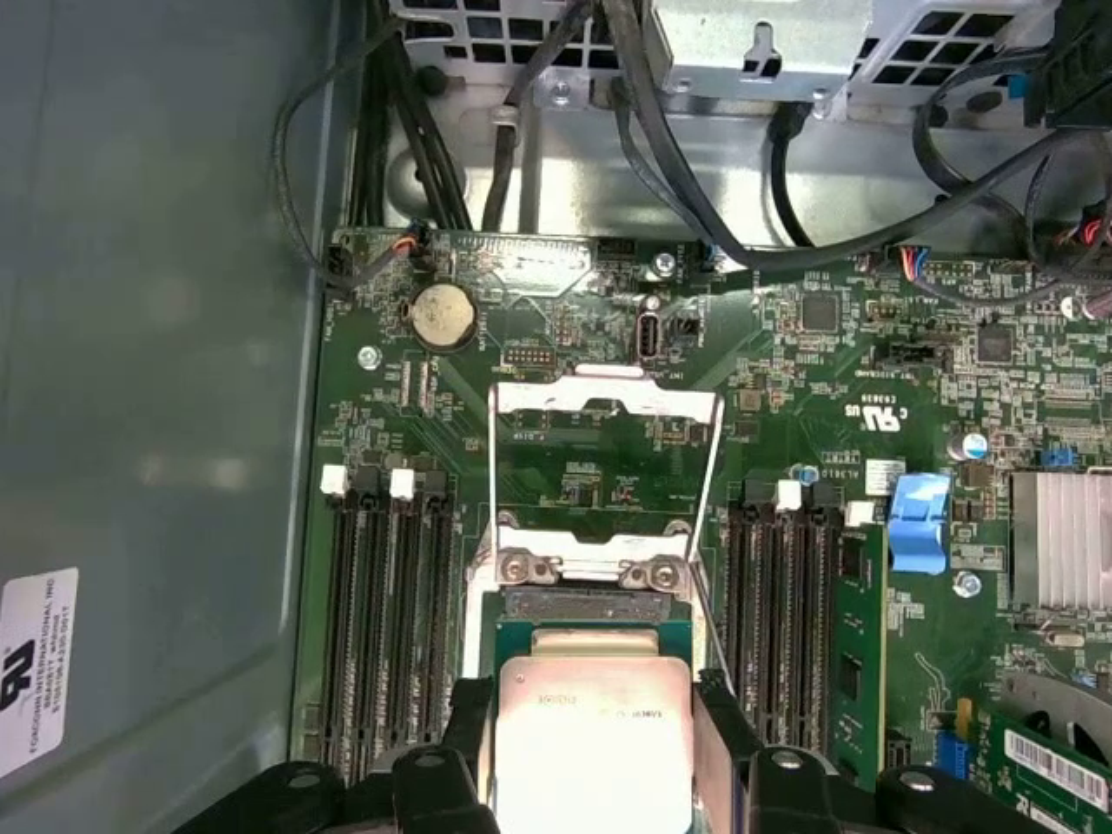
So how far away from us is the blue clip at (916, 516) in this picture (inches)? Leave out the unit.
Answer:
8.5
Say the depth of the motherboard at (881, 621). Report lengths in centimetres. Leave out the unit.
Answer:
18.4
